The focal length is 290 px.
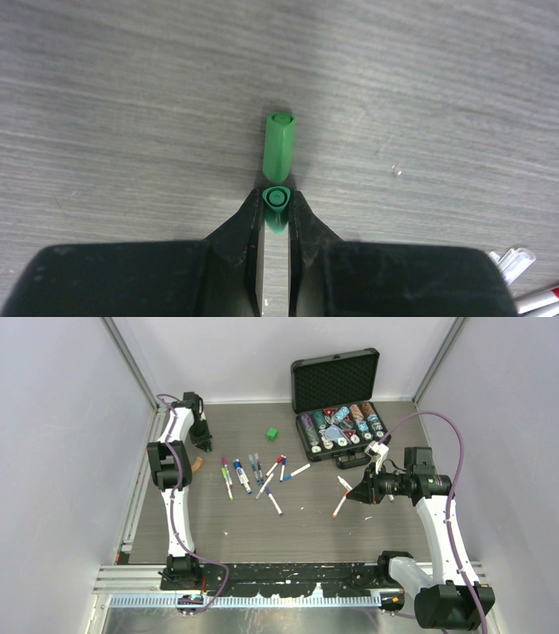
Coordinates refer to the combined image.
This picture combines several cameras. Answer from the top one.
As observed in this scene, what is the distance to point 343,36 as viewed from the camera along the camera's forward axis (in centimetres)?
10.6

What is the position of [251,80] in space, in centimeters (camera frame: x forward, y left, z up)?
(11.3, 1.1, 3.2)

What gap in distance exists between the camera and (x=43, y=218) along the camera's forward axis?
0.479 ft

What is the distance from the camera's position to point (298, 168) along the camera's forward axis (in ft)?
0.467

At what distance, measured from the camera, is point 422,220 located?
0.178m

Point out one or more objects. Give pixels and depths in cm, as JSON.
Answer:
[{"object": "green pen cap", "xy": [276, 196], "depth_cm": 13.2}]

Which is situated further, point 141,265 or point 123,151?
point 123,151

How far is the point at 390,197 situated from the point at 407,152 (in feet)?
0.103

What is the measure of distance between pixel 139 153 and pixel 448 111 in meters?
0.143

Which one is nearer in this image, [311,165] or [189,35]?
[189,35]

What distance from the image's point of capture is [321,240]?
0.081 meters

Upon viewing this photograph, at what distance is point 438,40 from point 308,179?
82mm

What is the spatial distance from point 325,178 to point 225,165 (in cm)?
5.2

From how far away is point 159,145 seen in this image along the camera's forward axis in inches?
4.98

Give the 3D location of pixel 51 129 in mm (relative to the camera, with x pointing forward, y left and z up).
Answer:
(117, 95, 13)

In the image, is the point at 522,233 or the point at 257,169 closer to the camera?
the point at 257,169

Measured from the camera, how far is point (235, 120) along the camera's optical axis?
0.404 feet

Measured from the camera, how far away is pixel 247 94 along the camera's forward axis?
117 millimetres
